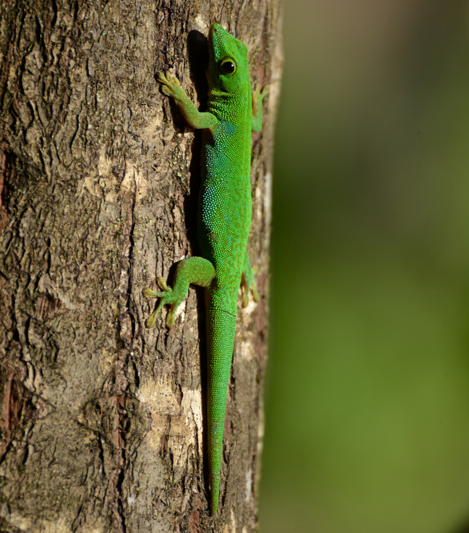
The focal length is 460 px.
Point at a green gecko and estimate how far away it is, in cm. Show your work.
Position in the image: (218, 221)
Opposite edges: (214, 513), (221, 27)
Size in the image = √((221 − 214)² + (513 − 27)²) = 486 px
Real size ≈ 13.7 cm
Depth = focal length × real size ÷ size in the image = 460 × 13.7 ÷ 486 = 13.0 cm
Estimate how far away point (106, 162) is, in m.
0.111
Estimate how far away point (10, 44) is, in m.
0.102
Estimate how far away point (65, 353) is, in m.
0.105
